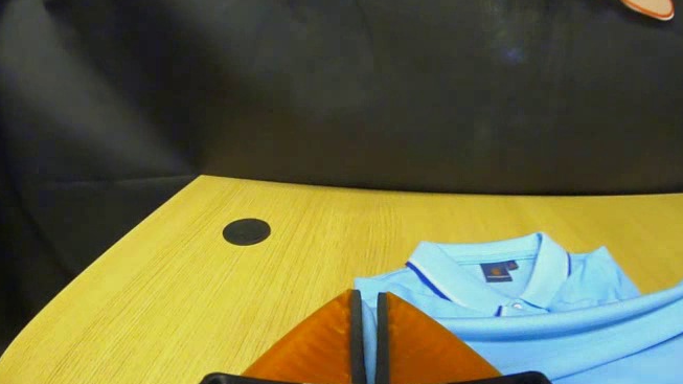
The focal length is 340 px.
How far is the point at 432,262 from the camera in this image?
0.890 ft

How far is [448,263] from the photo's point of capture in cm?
26.8

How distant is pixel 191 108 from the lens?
1.329 feet

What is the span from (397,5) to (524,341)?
379 millimetres

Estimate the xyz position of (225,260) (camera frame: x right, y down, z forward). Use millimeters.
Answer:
(-109, 74, 297)

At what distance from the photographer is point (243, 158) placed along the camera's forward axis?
43.1 cm

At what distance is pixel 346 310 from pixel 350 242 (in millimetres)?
191

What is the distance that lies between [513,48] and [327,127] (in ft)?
0.805

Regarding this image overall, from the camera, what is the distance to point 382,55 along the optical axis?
34.2 cm

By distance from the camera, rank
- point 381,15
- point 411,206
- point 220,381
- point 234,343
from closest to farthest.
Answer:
point 220,381, point 234,343, point 381,15, point 411,206

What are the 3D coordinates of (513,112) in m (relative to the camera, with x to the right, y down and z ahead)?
(0.202, -0.104, 0.347)

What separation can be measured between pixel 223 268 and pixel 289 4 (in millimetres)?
330

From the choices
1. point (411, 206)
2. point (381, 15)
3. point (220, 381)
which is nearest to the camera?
point (220, 381)

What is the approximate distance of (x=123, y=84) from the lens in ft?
1.239

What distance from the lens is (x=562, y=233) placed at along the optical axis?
12.43 inches

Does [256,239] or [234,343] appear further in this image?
[256,239]

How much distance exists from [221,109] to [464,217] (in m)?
0.337

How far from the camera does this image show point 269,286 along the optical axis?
0.268m

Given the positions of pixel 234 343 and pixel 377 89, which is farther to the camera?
pixel 377 89

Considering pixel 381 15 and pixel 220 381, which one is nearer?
pixel 220 381

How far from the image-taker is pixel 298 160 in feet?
1.378

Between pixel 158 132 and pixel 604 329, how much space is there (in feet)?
1.809

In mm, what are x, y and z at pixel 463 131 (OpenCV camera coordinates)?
(144, -80, 369)
